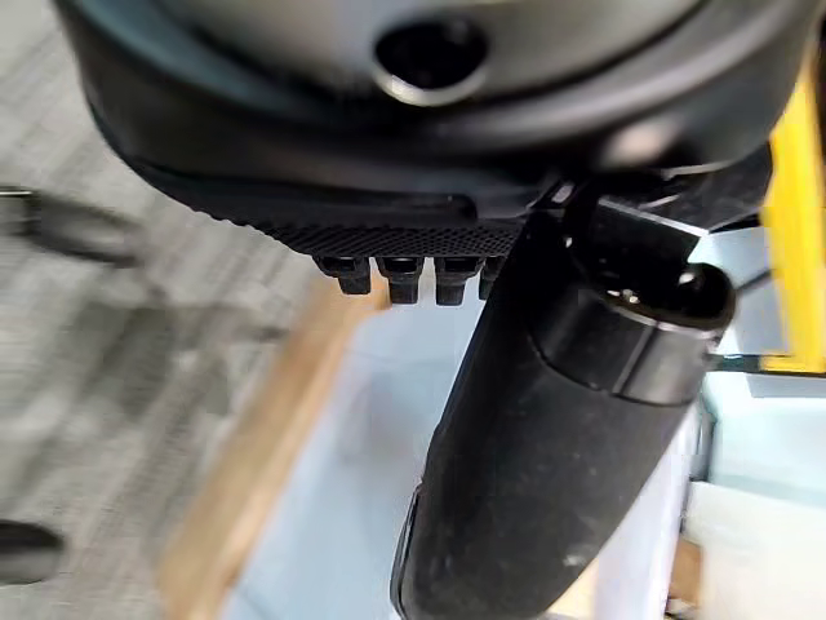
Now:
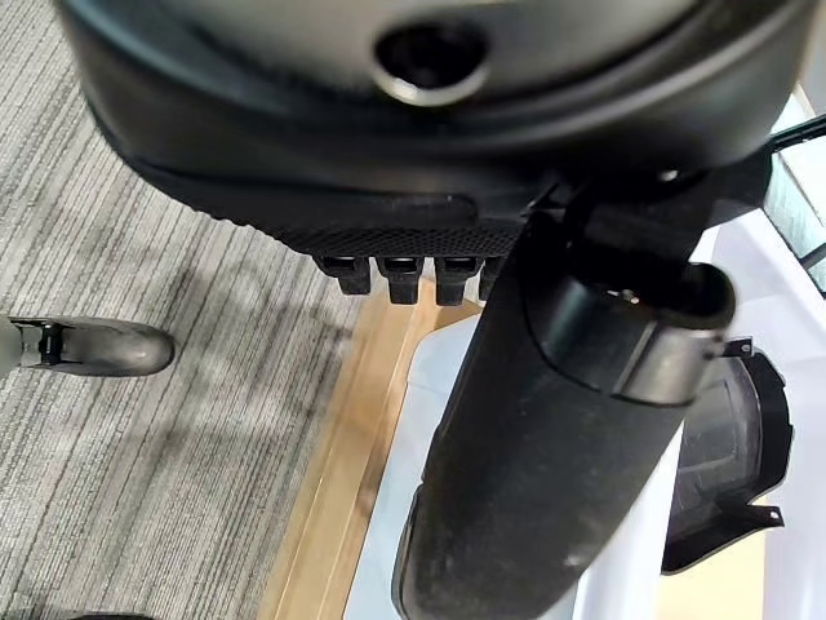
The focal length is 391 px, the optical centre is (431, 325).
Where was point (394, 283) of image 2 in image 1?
on the gripper
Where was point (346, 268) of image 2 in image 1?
on the gripper
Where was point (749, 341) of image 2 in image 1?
hidden
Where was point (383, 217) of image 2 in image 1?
on the gripper
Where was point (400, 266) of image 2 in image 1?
on the gripper
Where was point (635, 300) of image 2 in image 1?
on the gripper
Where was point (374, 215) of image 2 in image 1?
on the gripper
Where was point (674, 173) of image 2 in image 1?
on the gripper
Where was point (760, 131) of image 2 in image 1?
on the gripper
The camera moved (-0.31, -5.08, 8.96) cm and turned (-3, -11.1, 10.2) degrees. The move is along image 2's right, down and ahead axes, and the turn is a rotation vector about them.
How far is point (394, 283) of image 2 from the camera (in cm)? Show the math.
Same point in image 1: it moves with the camera, so can't triangulate
Depth by eye ≈ 17.3 cm
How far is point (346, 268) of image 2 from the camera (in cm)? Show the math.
Same point in image 1: it moves with the camera, so can't triangulate
Depth by eye ≈ 16.0 cm
